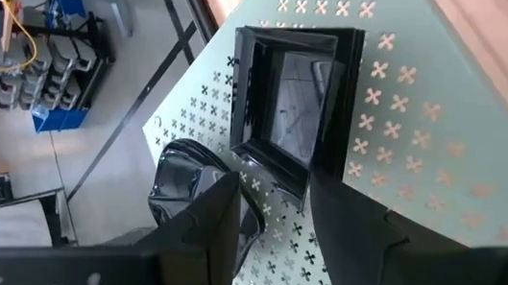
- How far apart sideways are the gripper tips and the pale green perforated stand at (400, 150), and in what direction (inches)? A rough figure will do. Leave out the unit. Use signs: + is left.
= -2
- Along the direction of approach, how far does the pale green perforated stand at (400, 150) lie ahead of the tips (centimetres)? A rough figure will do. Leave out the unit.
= 2
